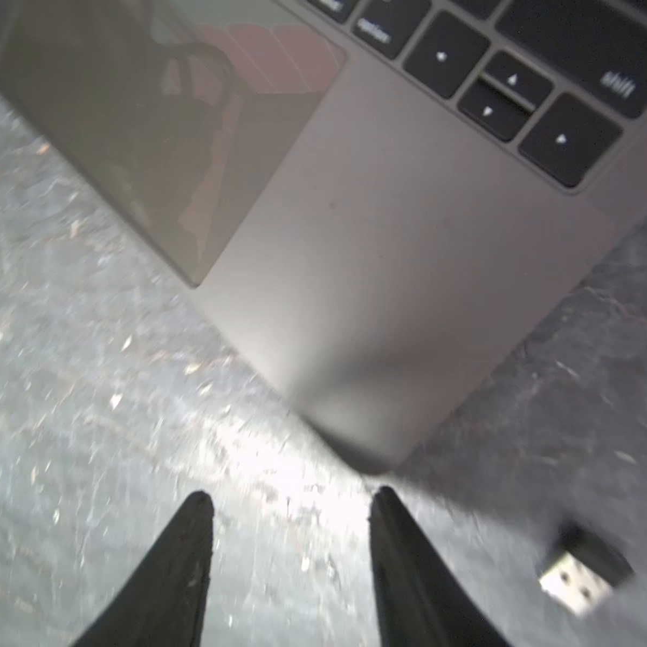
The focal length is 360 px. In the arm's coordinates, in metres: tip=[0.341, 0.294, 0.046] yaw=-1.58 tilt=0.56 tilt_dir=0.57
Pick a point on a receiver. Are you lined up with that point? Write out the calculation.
Receiver: pixel (585, 571)
Going straight down, the gripper lands at: (324, 467)
Error right in the picture ~ 0.076 m
Error up in the picture ~ -0.016 m
Picture right, in the arm's axes = (cos(yaw), sin(yaw)) = (cos(-1.58), sin(-1.58)) = (-0.009, -1.000)
Picture up, in the arm's axes = (-sin(yaw), cos(yaw)) = (1.000, -0.009)
Move = error right * picture right + error up * picture up = 0.076 * (-0.009, -1.000) + (-0.016) * (1.000, -0.009) = (-0.017, -0.076) m
Target = tip + move = (0.341, 0.294) + (-0.017, -0.076) = (0.324, 0.218) m
Distance to move = sqrt((-0.017)**2 + (-0.076)**2) = 0.078 m
Lined up (within 0.02 m)? 0.078 >= 0.02, so no
